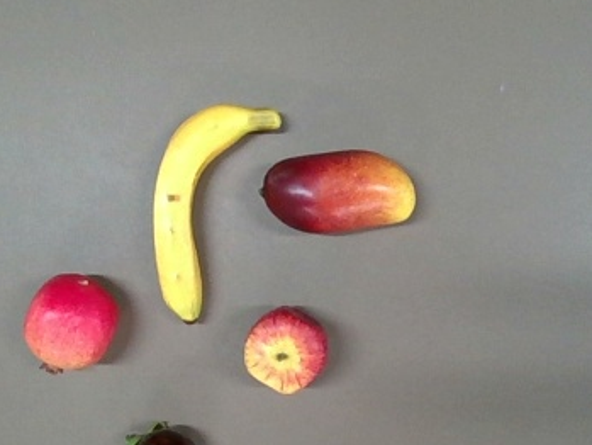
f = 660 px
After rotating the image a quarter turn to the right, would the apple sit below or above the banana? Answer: Below
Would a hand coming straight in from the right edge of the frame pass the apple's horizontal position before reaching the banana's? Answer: Yes
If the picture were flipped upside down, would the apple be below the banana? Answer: No
